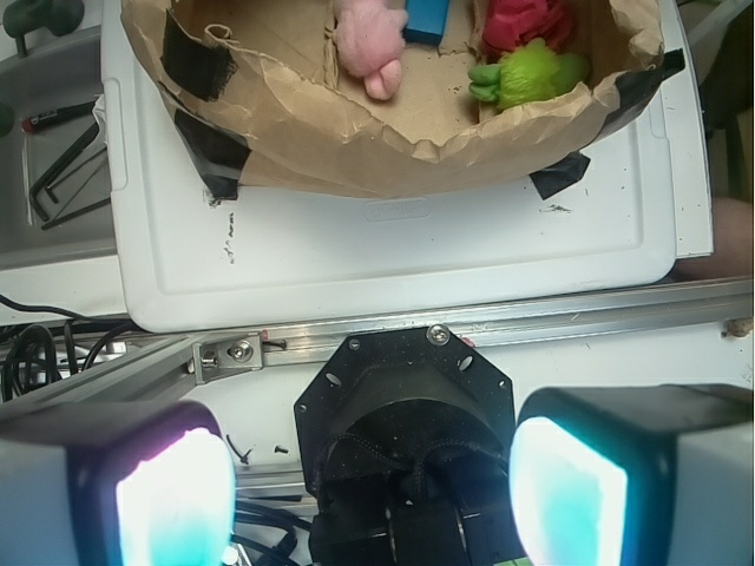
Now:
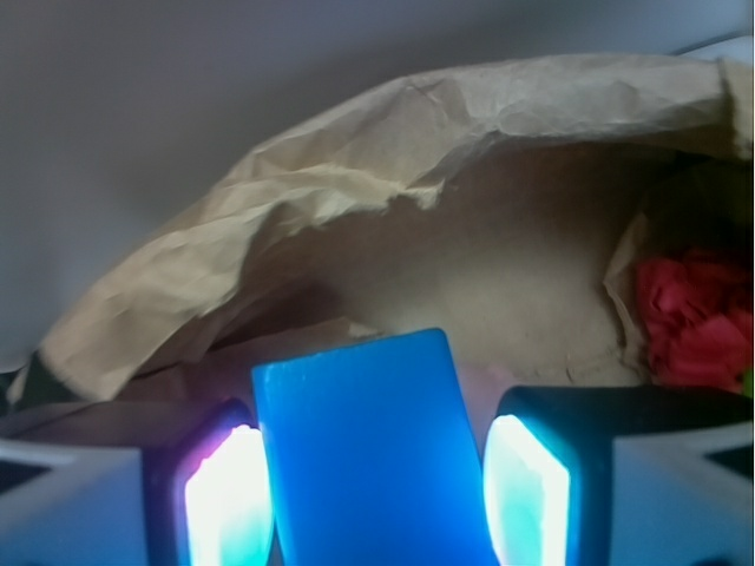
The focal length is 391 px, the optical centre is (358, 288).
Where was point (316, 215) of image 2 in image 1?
out of view
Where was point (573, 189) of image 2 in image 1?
out of view
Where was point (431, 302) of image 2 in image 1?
out of view
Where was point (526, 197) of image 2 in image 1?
out of view
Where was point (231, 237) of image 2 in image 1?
out of view
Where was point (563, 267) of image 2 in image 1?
out of view
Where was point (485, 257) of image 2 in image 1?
out of view
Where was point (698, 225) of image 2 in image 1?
out of view
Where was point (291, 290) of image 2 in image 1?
out of view
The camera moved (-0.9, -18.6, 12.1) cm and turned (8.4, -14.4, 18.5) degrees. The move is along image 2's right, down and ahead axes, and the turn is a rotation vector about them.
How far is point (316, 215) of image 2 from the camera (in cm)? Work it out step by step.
Match in image 1: out of view, so can't triangulate
Depth ≈ 8.4 cm
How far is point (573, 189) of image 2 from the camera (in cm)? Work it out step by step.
Match in image 1: out of view, so can't triangulate
Depth ≈ 15.9 cm
